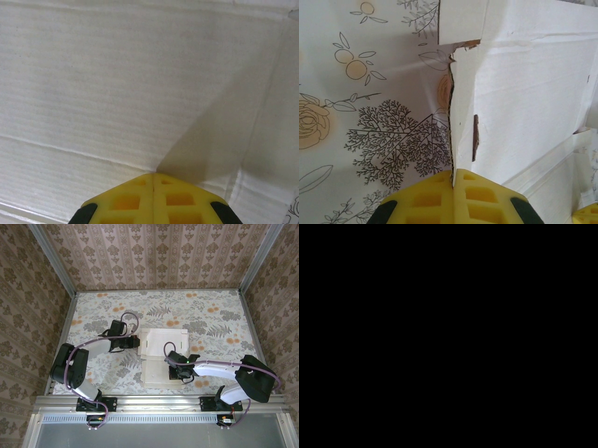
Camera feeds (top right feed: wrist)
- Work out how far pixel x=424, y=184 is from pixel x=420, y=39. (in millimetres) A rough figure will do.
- 107 mm
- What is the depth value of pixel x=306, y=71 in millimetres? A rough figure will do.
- 99 mm
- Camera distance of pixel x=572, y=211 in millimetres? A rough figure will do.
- 252 mm
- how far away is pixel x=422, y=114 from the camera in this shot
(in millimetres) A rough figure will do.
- 136 mm
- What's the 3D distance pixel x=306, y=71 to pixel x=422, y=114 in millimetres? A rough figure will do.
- 73 mm
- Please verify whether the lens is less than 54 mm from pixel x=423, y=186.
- No
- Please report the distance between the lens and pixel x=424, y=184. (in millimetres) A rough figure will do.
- 76 mm
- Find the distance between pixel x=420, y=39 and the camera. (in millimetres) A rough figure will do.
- 138 mm
